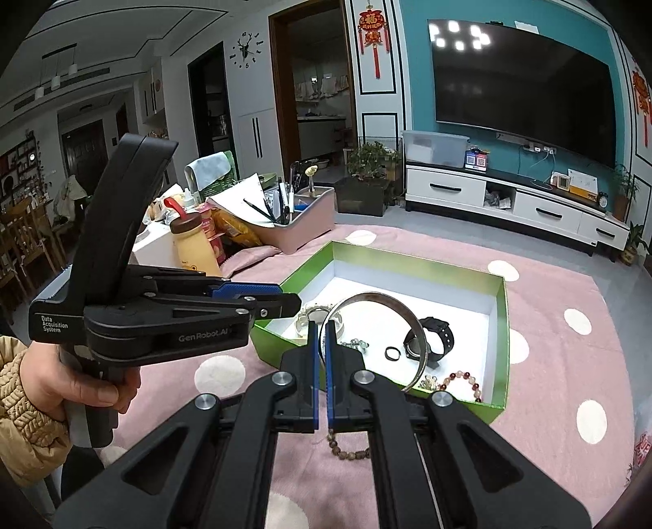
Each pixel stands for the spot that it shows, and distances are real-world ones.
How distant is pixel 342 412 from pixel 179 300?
3.79 inches

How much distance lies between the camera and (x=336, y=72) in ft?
10.30

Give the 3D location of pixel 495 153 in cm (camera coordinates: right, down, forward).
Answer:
(134.9, -86.6, 147.3)

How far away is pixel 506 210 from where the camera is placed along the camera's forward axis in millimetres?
1420

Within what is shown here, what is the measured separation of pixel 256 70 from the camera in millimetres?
2099

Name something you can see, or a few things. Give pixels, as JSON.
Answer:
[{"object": "brown wooden bead bracelet", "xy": [346, 447]}, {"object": "wide silver metal bangle", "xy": [409, 319]}, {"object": "small dark ring", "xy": [393, 353]}]

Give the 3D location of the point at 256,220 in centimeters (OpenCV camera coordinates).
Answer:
(-13.4, -9.0, 49.4)

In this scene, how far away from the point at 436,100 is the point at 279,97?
1.59 m

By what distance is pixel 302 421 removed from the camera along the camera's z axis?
0.06 metres

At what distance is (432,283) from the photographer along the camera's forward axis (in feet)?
1.13

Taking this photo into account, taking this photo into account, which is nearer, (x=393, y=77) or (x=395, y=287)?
(x=395, y=287)

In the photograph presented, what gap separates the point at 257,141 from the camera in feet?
8.63

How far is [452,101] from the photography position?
1.41 m

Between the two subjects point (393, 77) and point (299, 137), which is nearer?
point (393, 77)

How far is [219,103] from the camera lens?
135.50 inches

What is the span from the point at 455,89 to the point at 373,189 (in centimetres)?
107.4

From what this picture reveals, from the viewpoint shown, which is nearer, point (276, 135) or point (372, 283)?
point (372, 283)

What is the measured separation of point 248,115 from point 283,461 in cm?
312.1
